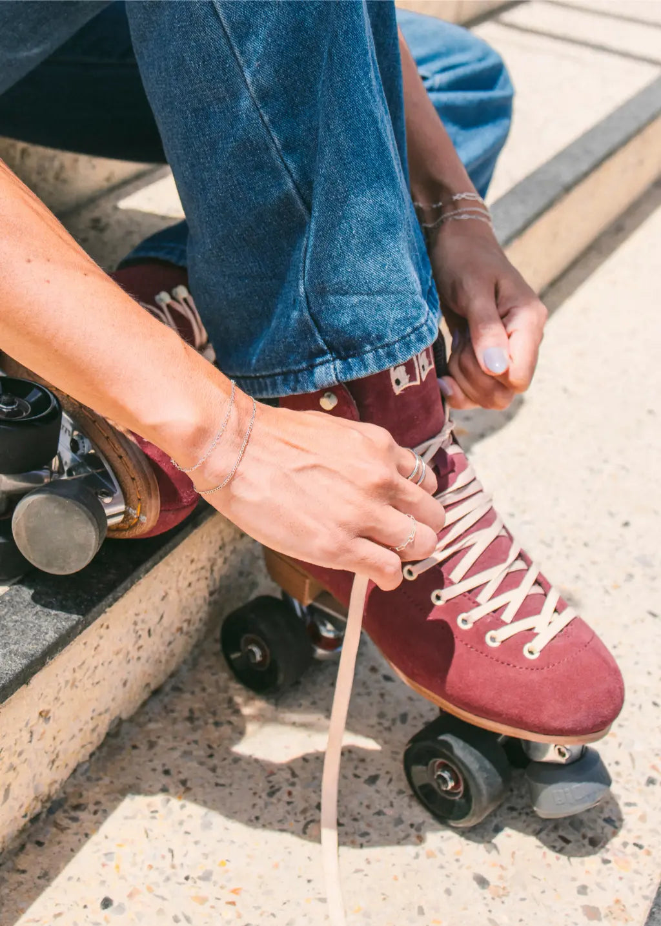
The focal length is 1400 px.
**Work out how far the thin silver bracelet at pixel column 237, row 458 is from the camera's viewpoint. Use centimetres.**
73.8

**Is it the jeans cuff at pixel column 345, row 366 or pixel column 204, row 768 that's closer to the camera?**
jeans cuff at pixel column 345, row 366

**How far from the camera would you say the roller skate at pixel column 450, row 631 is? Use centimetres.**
86.4

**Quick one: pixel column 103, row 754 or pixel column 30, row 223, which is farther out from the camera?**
pixel column 103, row 754

